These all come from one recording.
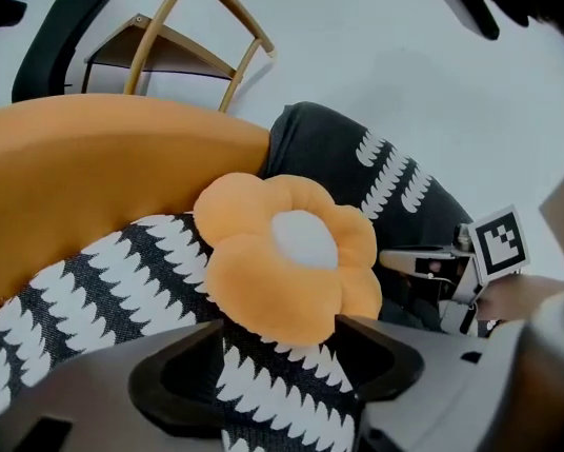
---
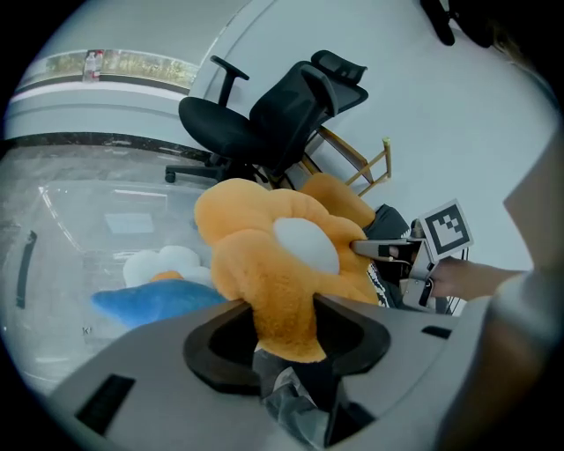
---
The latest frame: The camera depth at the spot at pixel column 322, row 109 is 14 in.
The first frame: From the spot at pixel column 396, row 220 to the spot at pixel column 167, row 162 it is 16 in.
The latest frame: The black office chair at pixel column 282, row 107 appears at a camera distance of 23 in.
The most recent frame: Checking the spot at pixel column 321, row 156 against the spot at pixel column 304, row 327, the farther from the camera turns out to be the spot at pixel column 321, row 156.
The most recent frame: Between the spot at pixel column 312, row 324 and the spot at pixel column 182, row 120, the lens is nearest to the spot at pixel column 312, row 324.
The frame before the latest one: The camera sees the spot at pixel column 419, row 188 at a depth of 11 in.
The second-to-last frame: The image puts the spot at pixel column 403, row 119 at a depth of 12 in.
